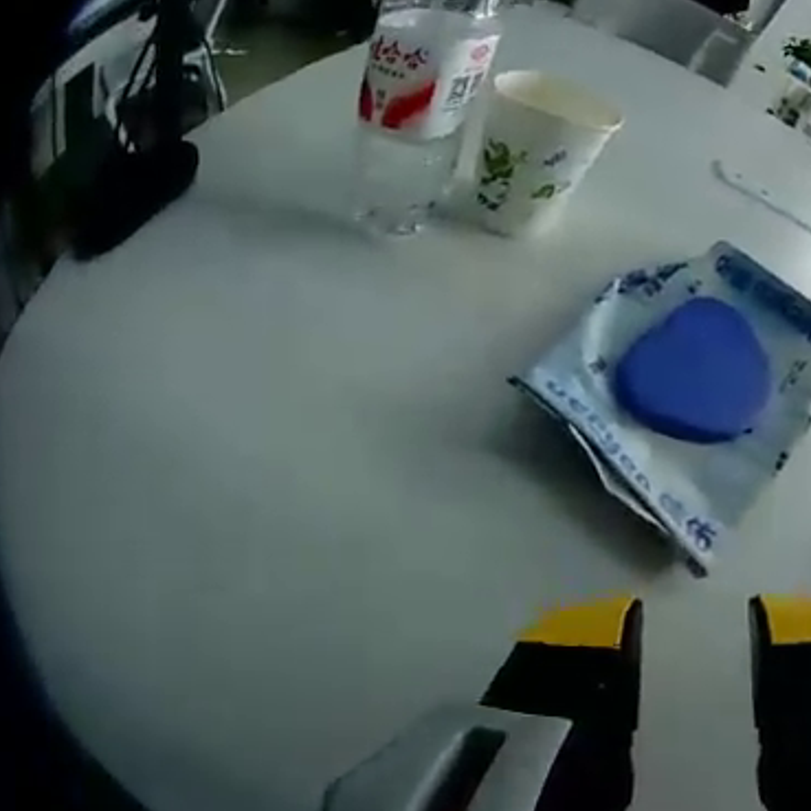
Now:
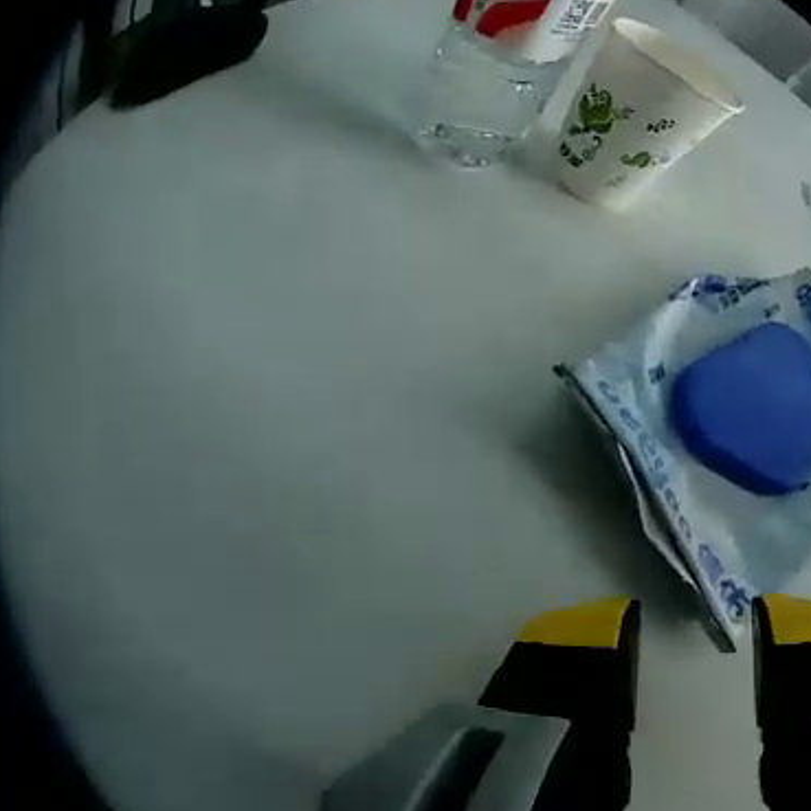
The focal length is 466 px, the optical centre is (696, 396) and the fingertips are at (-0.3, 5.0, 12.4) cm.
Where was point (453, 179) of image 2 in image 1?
[391, 247]
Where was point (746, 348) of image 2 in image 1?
[675, 325]
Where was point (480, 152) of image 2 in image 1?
[411, 220]
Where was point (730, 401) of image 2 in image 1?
[668, 373]
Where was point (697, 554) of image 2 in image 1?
[659, 501]
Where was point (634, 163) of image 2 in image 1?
[541, 196]
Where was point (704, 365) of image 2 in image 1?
[639, 349]
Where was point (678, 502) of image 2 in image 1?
[633, 463]
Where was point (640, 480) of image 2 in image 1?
[595, 451]
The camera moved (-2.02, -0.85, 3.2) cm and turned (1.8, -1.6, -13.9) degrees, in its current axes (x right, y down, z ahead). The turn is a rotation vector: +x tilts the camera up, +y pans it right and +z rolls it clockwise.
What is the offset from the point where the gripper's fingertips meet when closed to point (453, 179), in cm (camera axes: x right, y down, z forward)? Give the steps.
In image 1: (391, 247)
Lens distortion: too large to triangulate
Depth by eye ≈ 16.3 cm
Right of the camera ≈ -10.4 cm
Down from the camera ≈ -9.3 cm
From the fingertips = (right, down, depth) − fingertips = (-10.4, -9.3, 16.3) − (-0.3, 5.0, 12.4) = (-10.1, -14.3, 3.9) cm
Between the fingers? no
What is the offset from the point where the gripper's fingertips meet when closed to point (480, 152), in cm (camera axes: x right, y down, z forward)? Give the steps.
In image 1: (411, 220)
Lens distortion: too large to triangulate
Depth by eye ≈ 16.5 cm
Right of the camera ≈ -9.3 cm
Down from the camera ≈ -10.5 cm
From the fingertips = (right, down, depth) − fingertips = (-9.3, -10.5, 16.5) − (-0.3, 5.0, 12.4) = (-9.0, -15.5, 4.1) cm
Between the fingers? no
